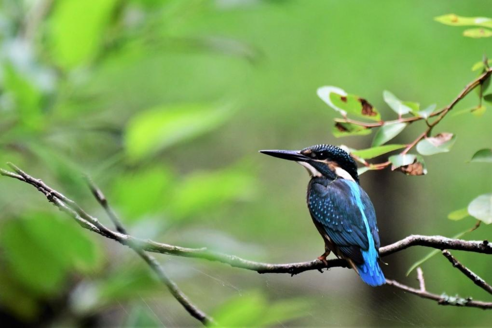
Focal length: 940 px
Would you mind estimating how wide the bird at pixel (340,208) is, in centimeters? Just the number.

5.2

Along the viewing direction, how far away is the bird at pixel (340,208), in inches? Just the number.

32.5

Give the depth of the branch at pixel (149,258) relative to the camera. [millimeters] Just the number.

758

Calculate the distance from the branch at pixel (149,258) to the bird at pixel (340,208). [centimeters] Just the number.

17.9

